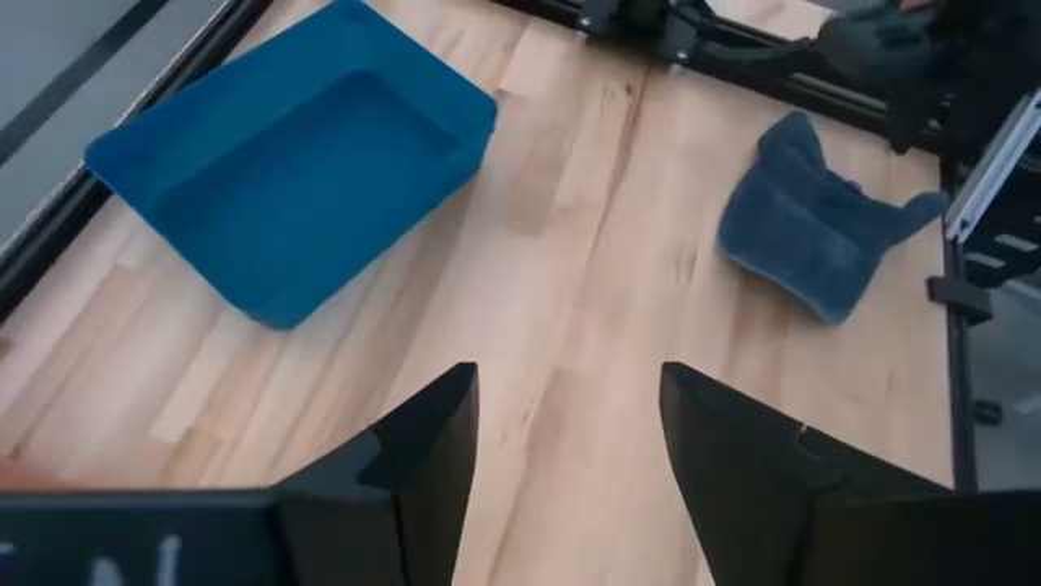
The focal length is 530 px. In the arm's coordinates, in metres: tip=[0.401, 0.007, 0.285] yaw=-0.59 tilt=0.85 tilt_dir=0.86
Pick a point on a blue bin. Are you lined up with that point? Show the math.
Blue bin: at (287, 165)
Spot straight below the gripper: (484, 522)
Offset right in the picture ≈ -0.184 m
Offset up in the picture ≈ 0.282 m
Picture right, in the arm's axes = (cos(yaw), sin(yaw)) = (cos(-0.59), sin(-0.59)) = (0.831, -0.556)
Picture up, in the arm's axes = (-sin(yaw), cos(yaw)) = (0.556, 0.831)
Move = offset right × picture right + offset up × picture up = -0.184 × (0.831, -0.556) + 0.282 × (0.556, 0.831) = (0.004, 0.337) m
New position = tip + move = (0.401, 0.007) + (0.004, 0.337) = (0.405, 0.344) m
Distance to move = √(0.004² + 0.337²) = 0.337 m
Lined up (within 0.02 m)? 0.337 ≥ 0.02, so no
